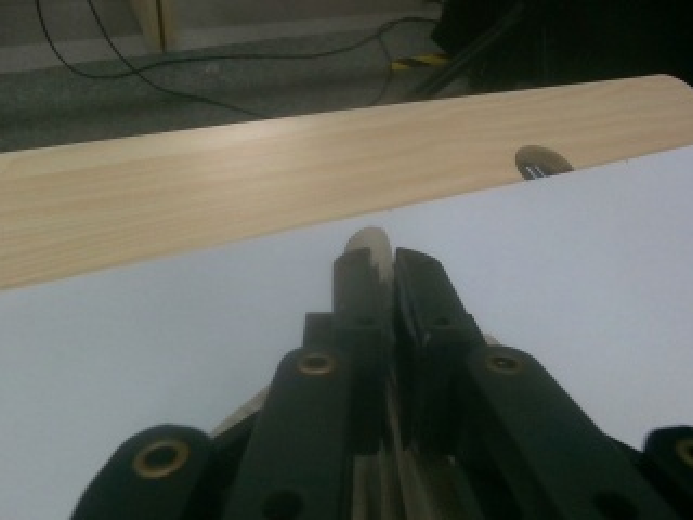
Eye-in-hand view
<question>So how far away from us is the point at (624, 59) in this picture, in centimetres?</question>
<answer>The camera is 110.2 centimetres from the point at (624, 59).</answer>
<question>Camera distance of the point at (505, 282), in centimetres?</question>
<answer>It's about 25.3 centimetres away.</answer>
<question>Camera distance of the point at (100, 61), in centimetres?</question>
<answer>The point at (100, 61) sits about 122.8 centimetres away.</answer>
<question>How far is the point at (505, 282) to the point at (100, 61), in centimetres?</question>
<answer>Looks like 133.6 centimetres.</answer>
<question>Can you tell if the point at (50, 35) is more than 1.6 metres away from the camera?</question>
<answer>no</answer>
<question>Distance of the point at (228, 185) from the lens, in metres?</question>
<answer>Roughly 0.273 metres.</answer>
